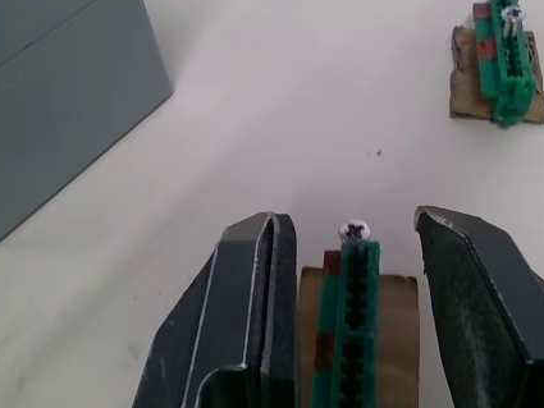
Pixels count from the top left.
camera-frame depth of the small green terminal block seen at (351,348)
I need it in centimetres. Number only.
9.2
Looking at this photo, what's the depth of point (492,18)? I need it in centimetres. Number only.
14.8
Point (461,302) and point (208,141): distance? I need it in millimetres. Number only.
87
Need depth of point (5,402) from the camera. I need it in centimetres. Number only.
10.7
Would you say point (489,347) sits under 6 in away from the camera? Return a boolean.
true
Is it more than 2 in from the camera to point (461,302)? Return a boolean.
true
